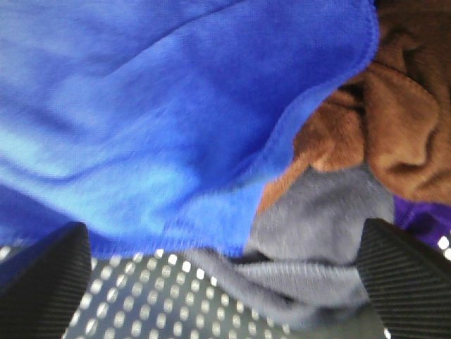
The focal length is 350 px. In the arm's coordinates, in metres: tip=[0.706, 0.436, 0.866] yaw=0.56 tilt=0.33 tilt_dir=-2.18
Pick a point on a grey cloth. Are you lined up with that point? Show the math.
Grey cloth: pixel (317, 219)
Going straight down, the gripper lands at: (244, 197)
Gap right in the picture ≈ 0.032 m
Gap up in the picture ≈ -0.033 m
Picture right, in the arm's axes = (cos(yaw), sin(yaw)) = (cos(0.56), sin(0.56)) = (0.847, 0.531)
Picture up, in the arm's axes = (-sin(yaw), cos(yaw)) = (-0.531, 0.847)
Move = gap right * picture right + gap up * picture up = 0.032 * (0.847, 0.531) + (-0.033) * (-0.531, 0.847) = (0.045, -0.011) m
Target = tip + move = (0.706, 0.436) + (0.045, -0.011) = (0.751, 0.425) m
Length of the move = sqrt(0.045^2 + (-0.011)^2) = 0.046 m
Lined up (within 0.02 m)? 0.046 >= 0.02, so no
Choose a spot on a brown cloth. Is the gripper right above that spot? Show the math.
Brown cloth: pixel (395, 120)
Going straight down, the gripper lands at: (244, 197)
Gap right in the picture ≈ 0.059 m
Gap up in the picture ≈ 0.023 m
Picture right, in the arm's axes = (cos(yaw), sin(yaw)) = (cos(0.56), sin(0.56)) = (0.847, 0.531)
Picture up, in the arm's axes = (-sin(yaw), cos(yaw)) = (-0.531, 0.847)
Move = gap right * picture right + gap up * picture up = 0.059 * (0.847, 0.531) + 0.023 * (-0.531, 0.847) = (0.038, 0.051) m
Target = tip + move = (0.706, 0.436) + (0.038, 0.051) = (0.744, 0.487) m
Length of the move = sqrt(0.038^2 + 0.051^2) = 0.064 m
Lined up (within 0.02 m)? 0.064 >= 0.02, so no
